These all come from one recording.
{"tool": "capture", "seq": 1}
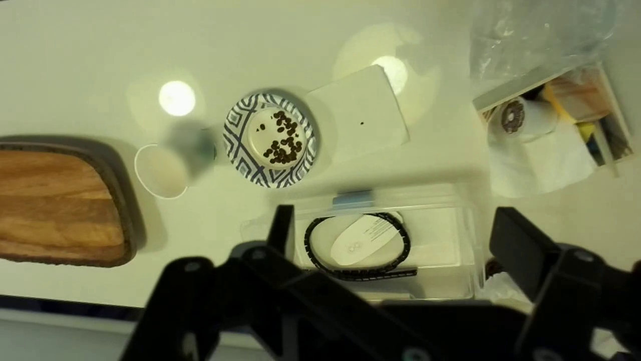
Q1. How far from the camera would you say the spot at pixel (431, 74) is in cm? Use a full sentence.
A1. The spot at pixel (431, 74) has a depth from the camera of 49.8 cm.

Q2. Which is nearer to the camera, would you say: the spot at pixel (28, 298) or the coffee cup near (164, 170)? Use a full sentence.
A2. Of the spot at pixel (28, 298) and the coffee cup near (164, 170), the one in front from the camera's view is the coffee cup near (164, 170).

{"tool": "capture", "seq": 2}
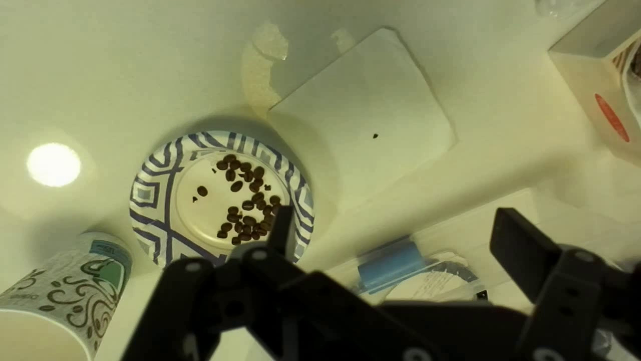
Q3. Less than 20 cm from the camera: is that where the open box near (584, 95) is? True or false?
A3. False

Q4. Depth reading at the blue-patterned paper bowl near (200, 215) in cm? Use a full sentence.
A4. From the lens, the blue-patterned paper bowl near (200, 215) is about 34.0 cm away.

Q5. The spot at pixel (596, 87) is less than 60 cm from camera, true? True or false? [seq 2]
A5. True

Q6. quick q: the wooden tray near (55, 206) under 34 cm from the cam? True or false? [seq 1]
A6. False

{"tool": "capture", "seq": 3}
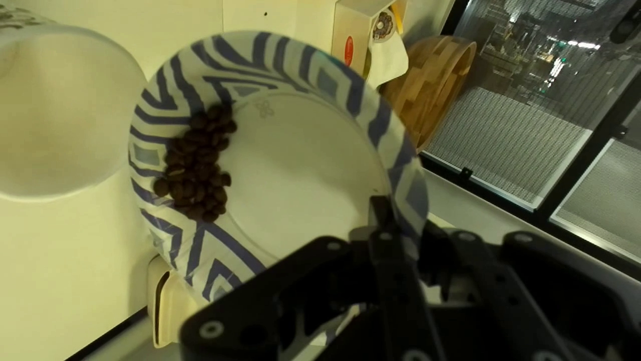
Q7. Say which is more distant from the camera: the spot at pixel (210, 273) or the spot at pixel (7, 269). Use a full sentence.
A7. Of the spot at pixel (210, 273) and the spot at pixel (7, 269), the camera is farther from the spot at pixel (7, 269).

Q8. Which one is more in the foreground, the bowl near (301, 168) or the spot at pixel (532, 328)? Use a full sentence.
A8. Between the bowl near (301, 168) and the spot at pixel (532, 328), the one more in the foreground is the spot at pixel (532, 328).

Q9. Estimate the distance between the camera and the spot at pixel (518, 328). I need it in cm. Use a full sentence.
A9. The camera is separated from the spot at pixel (518, 328) by 7.7 cm.

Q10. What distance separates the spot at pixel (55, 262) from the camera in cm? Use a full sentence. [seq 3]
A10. Relative to the camera, the spot at pixel (55, 262) sits at a depth of 35.6 cm.

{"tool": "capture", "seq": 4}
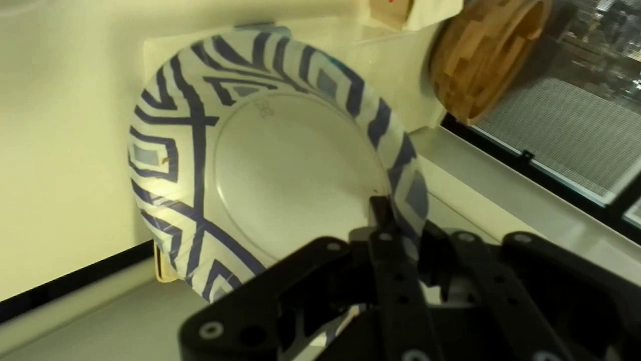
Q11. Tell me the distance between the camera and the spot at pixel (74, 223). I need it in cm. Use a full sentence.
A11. The estimated depth of the spot at pixel (74, 223) from the camera is 40.2 cm.

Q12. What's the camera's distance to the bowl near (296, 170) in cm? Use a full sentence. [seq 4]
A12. In camera coordinates, the bowl near (296, 170) has a depth of 19.9 cm.

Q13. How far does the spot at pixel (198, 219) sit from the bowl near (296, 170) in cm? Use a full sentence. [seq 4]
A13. Between the bowl near (296, 170) and the spot at pixel (198, 219), the distance is 6.5 cm.

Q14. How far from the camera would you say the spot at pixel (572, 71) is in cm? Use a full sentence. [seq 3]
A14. Seen from the camera, the spot at pixel (572, 71) lies at a depth of 92.5 cm.

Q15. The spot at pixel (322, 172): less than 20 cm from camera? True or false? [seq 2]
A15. False

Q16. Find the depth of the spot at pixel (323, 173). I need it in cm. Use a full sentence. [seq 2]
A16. Along the camera's viewing axis, the spot at pixel (323, 173) is 33.2 cm out.

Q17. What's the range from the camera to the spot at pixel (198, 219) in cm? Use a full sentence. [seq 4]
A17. Relative to the camera, the spot at pixel (198, 219) sits at a depth of 21.2 cm.

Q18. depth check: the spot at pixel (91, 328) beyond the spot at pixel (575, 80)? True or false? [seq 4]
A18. False

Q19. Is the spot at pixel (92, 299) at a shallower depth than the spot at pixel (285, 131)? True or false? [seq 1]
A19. False

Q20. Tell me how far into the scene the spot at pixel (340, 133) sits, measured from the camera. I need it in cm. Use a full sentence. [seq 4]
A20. The spot at pixel (340, 133) sits 17.7 cm from the camera.

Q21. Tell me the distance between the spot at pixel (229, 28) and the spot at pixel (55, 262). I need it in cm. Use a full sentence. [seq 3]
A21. The segment joining the spot at pixel (229, 28) and the spot at pixel (55, 262) has a length of 29.1 cm.

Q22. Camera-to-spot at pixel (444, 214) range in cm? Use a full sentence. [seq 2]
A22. The camera sees the spot at pixel (444, 214) at a depth of 36.1 cm.

